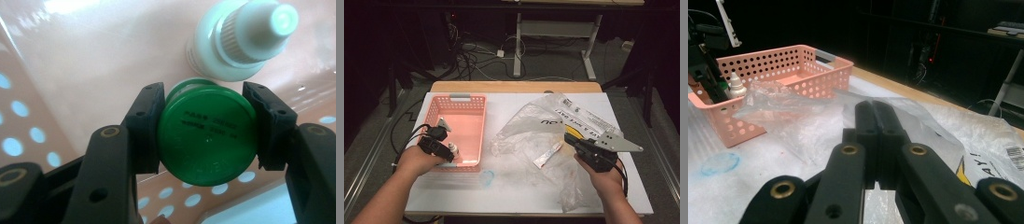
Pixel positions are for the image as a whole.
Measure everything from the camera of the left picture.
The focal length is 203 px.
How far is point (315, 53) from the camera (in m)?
0.13
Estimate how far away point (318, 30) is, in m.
0.13
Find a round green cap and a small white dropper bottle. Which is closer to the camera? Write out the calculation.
Round green cap: at (206, 135), depth: about 7.5 cm
Small white dropper bottle: at (238, 39), depth: about 5.4 cm
Compare the depths: 5.4 < 7.5
Closer: small white dropper bottle
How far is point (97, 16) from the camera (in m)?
0.11
